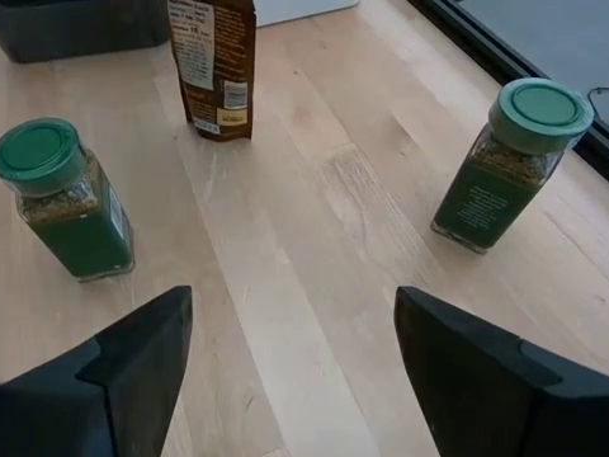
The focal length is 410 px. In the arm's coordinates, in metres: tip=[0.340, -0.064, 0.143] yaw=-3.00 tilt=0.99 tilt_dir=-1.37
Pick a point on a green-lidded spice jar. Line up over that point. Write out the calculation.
Green-lidded spice jar: at (541, 114)
Where the gripper would land: (298, 419)
Gap right in the image: about 0.129 m
Gap up in the image: about 0.116 m
Image right, in the arm's axes = (cos(yaw), sin(yaw)) = (cos(-3.00), sin(-3.00)) = (-0.990, -0.141)
Image up, in the arm's axes = (-sin(yaw), cos(yaw)) = (0.141, -0.990)
Move = gap right * image right + gap up * image up = 0.129 * (-0.990, -0.141) + 0.116 * (0.141, -0.990) = (-0.111, -0.133) m
Target = tip + move = (0.340, -0.064) + (-0.111, -0.133) = (0.229, -0.197) m
Distance to move = sqrt((-0.111)^2 + (-0.133)^2) = 0.173 m
Lined up before moving (within 0.02 m)? 0.173 >= 0.02, so no
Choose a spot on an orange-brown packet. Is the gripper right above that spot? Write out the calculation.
Orange-brown packet: at (211, 23)
Where the gripper would land: (298, 419)
Gap right in the image: about -0.045 m
Gap up in the image: about 0.238 m
Image right, in the arm's axes = (cos(yaw), sin(yaw)) = (cos(-3.00), sin(-3.00)) = (-0.990, -0.141)
Image up, in the arm's axes = (-sin(yaw), cos(yaw)) = (0.141, -0.990)
Move = gap right * image right + gap up * image up = -0.045 * (-0.990, -0.141) + 0.238 * (0.141, -0.990) = (0.078, -0.229) m
Target = tip + move = (0.340, -0.064) + (0.078, -0.229) = (0.418, -0.293) m
Distance to move = sqrt(0.078^2 + (-0.229)^2) = 0.242 m
Lined up (within 0.02 m)? 0.242 >= 0.02, so no
